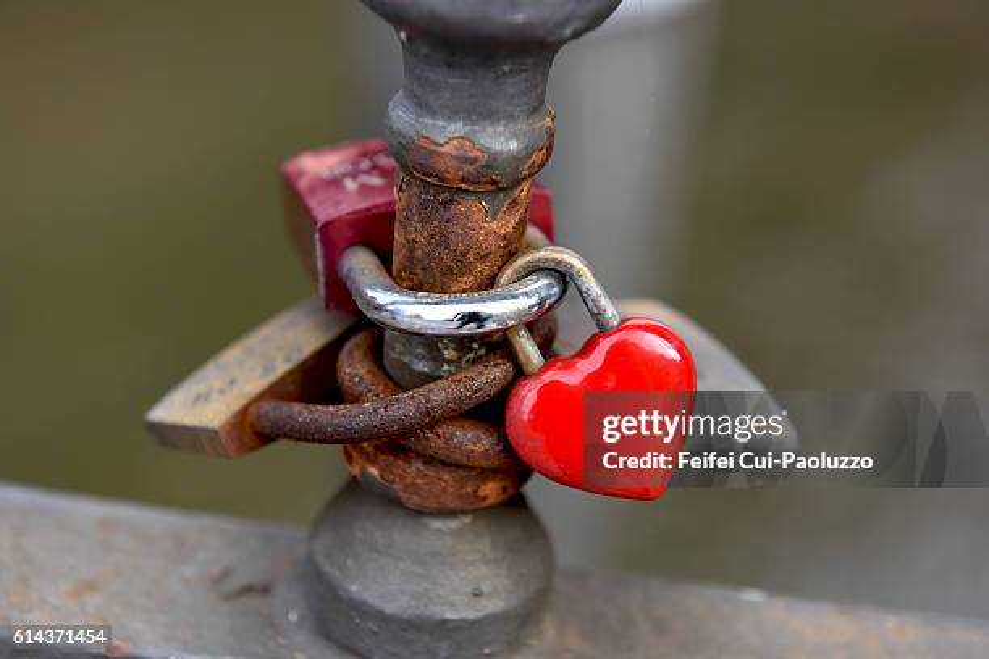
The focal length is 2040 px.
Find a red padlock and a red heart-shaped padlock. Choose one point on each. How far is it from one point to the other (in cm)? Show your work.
Red padlock: at (353, 210), depth ~ 32.0 cm
Red heart-shaped padlock: at (592, 372), depth ~ 30.3 cm
Difference across the image ~ 4.4 cm
Depth difference = 32.0 - 30.3 = 1.7 cm
Distance = sqrt(difference across the image**2 + depth difference**2) = sqrt(4.4**2 + 1.7**2) = 4.7 cm
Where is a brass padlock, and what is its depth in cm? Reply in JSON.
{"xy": [252, 380], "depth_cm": 33.4}
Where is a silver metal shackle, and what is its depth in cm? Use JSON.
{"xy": [448, 306], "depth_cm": 29.5}
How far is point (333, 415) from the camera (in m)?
0.311
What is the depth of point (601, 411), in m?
0.305
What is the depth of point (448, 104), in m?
0.289
